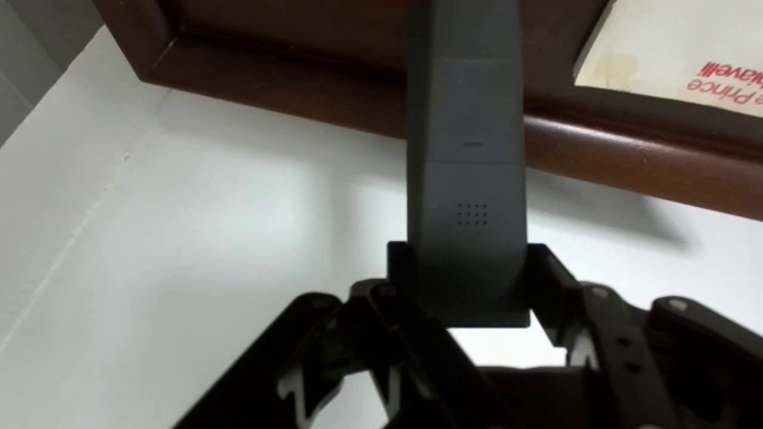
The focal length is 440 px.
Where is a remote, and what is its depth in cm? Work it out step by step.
Pixel: (473, 184)
Edge pixels: (407, 165), (524, 162)
Size in the image = √((524 - 407)² + (165 - 162)²) = 117 px
True size ≈ 4.3 cm
Distance = focal length × true size / size in the image = 440 × 4.3 / 117 = 16.2 cm
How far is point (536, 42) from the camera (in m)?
0.248
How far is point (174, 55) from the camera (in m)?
0.306
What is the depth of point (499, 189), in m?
0.159
